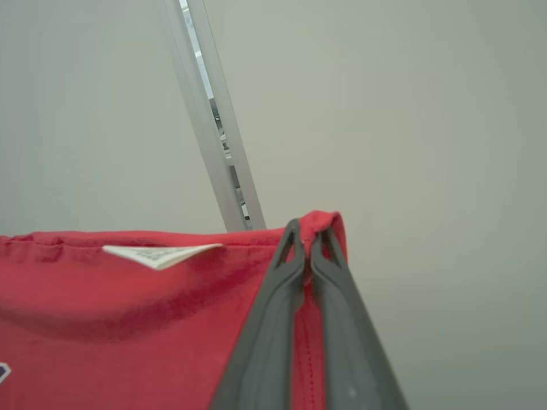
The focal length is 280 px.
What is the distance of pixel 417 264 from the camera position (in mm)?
457

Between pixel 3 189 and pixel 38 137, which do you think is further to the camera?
pixel 3 189

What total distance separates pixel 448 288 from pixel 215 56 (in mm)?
557

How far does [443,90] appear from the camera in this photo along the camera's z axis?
1.253 feet

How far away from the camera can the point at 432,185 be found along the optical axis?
41.8cm

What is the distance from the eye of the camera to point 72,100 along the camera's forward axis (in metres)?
0.589

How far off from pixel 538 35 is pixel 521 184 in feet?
0.662

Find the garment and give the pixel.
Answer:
(76,308)

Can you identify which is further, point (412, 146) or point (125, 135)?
point (125, 135)

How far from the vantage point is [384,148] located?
42.8cm

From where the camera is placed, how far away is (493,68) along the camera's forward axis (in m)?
0.355

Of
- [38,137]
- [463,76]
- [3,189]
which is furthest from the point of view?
[3,189]

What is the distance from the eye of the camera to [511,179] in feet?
1.250

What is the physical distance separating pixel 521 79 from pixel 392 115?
17.4cm

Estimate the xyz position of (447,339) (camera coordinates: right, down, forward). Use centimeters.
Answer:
(31.3, 24.3, 47.5)

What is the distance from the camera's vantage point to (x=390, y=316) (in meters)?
0.498

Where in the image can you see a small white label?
(161, 254)

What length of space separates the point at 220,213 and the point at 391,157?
326 millimetres

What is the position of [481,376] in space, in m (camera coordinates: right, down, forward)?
(0.381, 0.315, 0.473)
